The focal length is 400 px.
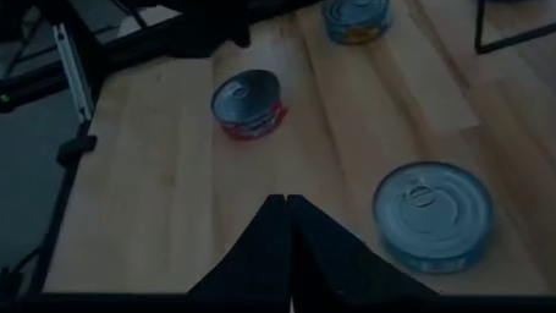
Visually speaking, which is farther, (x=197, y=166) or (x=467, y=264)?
(x=197, y=166)

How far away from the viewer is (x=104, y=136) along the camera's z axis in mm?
543

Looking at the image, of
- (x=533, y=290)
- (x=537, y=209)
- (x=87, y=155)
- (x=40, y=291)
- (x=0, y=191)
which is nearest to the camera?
(x=533, y=290)

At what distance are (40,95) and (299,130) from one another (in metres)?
0.50

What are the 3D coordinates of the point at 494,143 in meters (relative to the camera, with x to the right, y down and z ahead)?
(0.193, -0.012, 0.369)

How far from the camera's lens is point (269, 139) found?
1.472ft

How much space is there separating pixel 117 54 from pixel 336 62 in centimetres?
37.8

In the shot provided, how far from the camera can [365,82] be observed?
463mm

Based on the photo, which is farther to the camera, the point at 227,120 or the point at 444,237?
the point at 227,120

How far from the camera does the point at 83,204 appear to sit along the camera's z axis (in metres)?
0.47

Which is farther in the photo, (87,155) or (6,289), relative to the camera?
(87,155)

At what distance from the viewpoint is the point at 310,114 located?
0.46 metres

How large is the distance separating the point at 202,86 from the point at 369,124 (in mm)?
247

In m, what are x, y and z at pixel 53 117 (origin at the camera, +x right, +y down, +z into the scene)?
(-0.367, -0.063, 0.615)

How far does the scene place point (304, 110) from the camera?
46.2cm

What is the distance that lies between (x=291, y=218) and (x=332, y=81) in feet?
1.34

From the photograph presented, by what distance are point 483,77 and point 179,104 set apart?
36.7 centimetres

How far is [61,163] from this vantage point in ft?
1.75

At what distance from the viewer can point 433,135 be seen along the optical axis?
39.3 cm

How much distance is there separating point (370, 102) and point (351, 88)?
0.03 m

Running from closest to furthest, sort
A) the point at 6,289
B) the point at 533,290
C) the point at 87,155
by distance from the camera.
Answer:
the point at 533,290
the point at 6,289
the point at 87,155

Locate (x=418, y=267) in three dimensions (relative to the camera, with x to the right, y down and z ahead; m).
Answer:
(0.105, 0.083, 0.309)

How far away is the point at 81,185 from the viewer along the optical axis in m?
0.49
